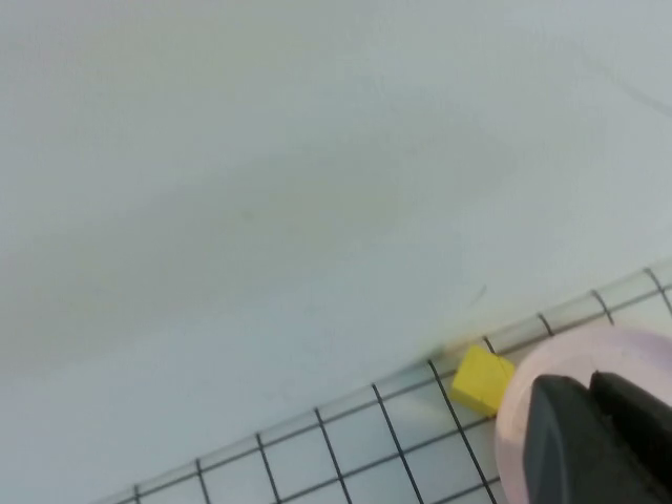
- the spot at pixel (257, 294) distance to camera: 34.4 centimetres
- camera-nearest of the spot at pixel (496, 485) and the spot at pixel (361, 35): the spot at pixel (361, 35)
- Distance (the spot at pixel (572, 58), the spot at pixel (631, 206)): 18.4 centimetres
- the spot at pixel (631, 206) distance from viewpoint: 45.0 centimetres
- further back: the spot at pixel (411, 279) or the spot at pixel (572, 58): the spot at pixel (411, 279)
